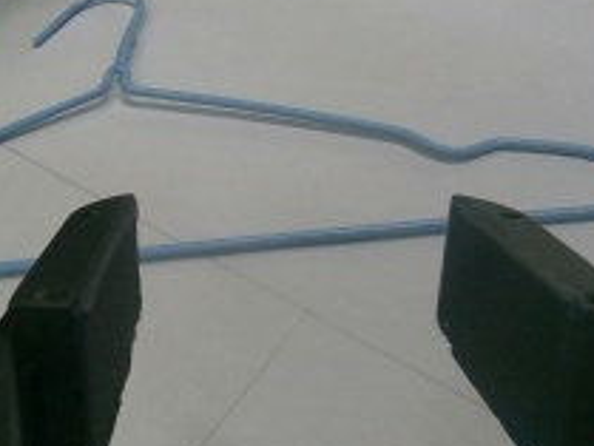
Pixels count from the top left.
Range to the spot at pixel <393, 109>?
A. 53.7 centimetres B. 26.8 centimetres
B. 26.8 centimetres
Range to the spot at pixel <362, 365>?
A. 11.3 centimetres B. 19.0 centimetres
B. 19.0 centimetres
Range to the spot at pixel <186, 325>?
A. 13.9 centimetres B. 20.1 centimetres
B. 20.1 centimetres
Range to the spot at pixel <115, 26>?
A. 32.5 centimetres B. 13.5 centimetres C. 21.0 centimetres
A. 32.5 centimetres
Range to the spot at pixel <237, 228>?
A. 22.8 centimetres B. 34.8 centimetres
A. 22.8 centimetres
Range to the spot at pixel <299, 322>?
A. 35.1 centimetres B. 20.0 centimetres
B. 20.0 centimetres
